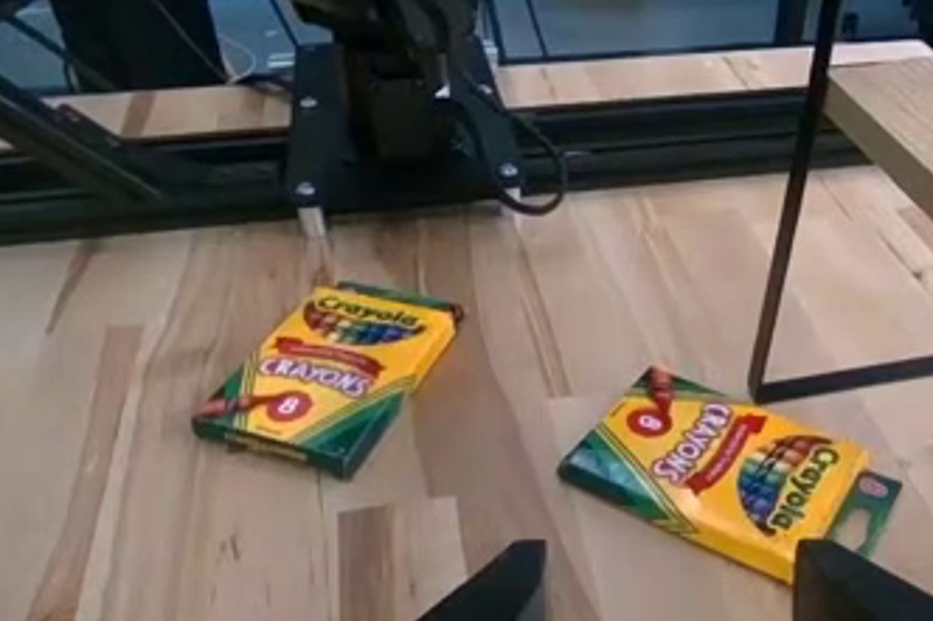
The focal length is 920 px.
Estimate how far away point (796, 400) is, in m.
0.397
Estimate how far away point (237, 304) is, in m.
0.439
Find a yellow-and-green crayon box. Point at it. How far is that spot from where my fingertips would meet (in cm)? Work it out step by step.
Where the fingertips would meet: at (689, 572), depth ≈ 10.9 cm
Yellow-and-green crayon box: at (712, 467), depth ≈ 34.9 cm
Ahead = object depth − fingertip depth = 34.9 − 10.9 = 24.0 cm
Right of the fingertips ≈ 3.2 cm
Down from the fingertips ≈ 0.1 cm
Distance = √(ahead² + right² + down²) = √(24.0² + 3.2² + 0.1²) = 24.2 cm
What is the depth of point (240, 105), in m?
0.593
